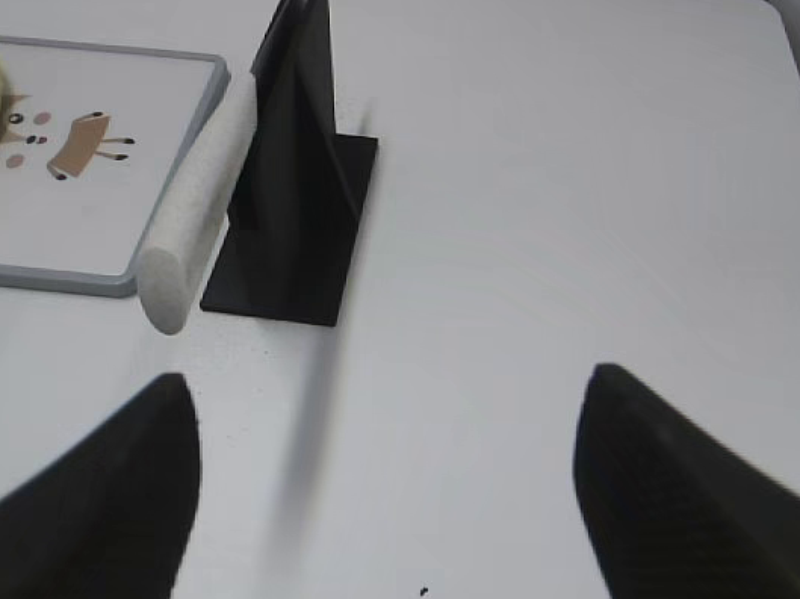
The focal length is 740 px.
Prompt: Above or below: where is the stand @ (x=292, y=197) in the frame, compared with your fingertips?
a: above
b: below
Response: a

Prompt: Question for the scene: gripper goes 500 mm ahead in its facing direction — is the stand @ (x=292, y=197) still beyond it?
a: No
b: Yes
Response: a

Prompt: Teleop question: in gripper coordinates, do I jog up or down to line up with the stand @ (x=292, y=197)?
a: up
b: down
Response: b

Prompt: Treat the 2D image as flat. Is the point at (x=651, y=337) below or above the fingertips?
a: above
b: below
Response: a

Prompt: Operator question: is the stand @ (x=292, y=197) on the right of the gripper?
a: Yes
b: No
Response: b

